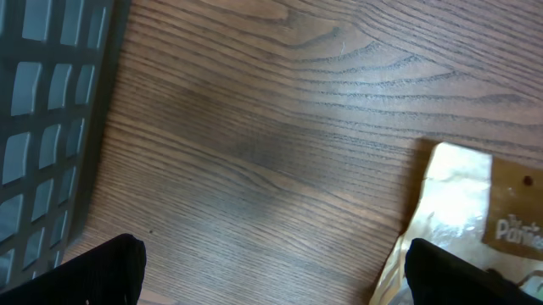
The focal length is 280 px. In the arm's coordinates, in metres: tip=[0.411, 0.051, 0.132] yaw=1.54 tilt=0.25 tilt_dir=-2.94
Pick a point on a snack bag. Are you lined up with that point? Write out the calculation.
Snack bag: at (478, 217)
Going straight down, the gripper lands at: (281, 157)
Error right in the image ≈ 0.157 m
Error up in the image ≈ -0.041 m
Image right, in the arm's axes = (cos(yaw), sin(yaw)) = (cos(1.54), sin(1.54)) = (0.031, 1.000)
Image up, in the arm's axes = (-sin(yaw), cos(yaw)) = (-1.000, 0.031)
Move = error right × image right + error up × image up = 0.157 × (0.031, 1.000) + (-0.041) × (-1.000, 0.031) = (0.046, 0.156) m
Target = tip + move = (0.411, 0.051) + (0.046, 0.156) = (0.457, 0.207) m
Length of the move = √(0.046² + 0.156²) = 0.163 m
Lined up (within 0.02 m)? 0.163 ≥ 0.02, so no
